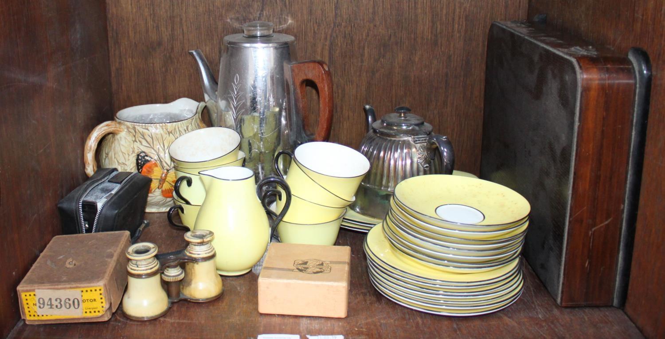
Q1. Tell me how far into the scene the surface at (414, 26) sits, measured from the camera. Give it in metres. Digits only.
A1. 1.277

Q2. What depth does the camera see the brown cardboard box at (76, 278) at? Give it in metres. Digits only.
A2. 0.938

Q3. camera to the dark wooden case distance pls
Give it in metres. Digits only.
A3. 0.974

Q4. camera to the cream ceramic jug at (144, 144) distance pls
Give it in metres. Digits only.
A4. 1.182

